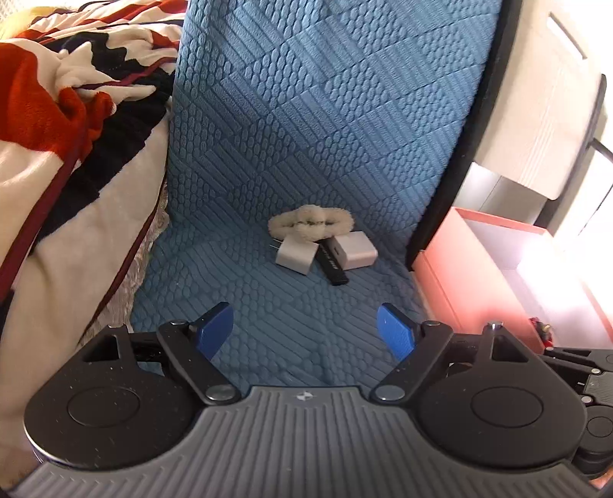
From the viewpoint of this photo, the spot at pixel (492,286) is 26.7 cm away.
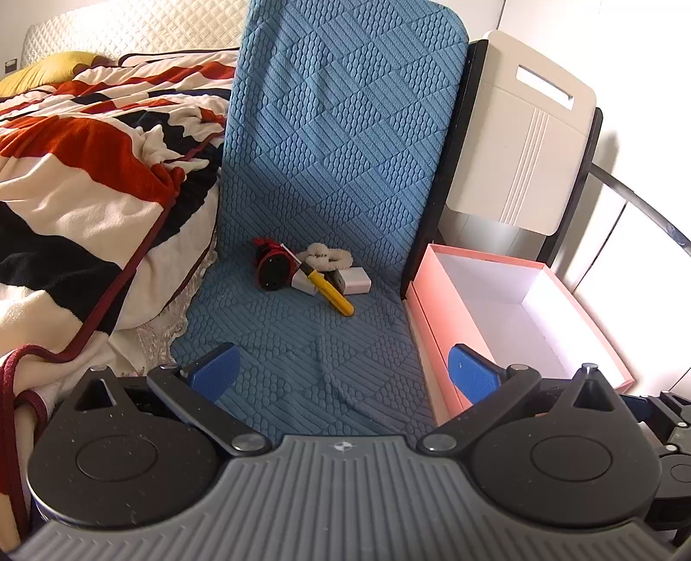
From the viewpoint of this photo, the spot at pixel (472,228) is 124.6 cm away.
